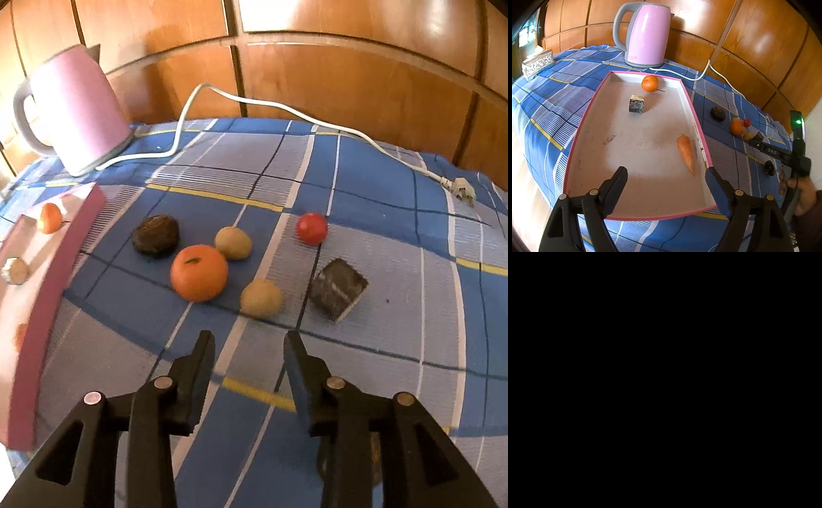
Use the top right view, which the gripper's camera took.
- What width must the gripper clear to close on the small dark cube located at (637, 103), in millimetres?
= 25
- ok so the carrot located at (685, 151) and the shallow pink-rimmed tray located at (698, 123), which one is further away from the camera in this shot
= shallow pink-rimmed tray
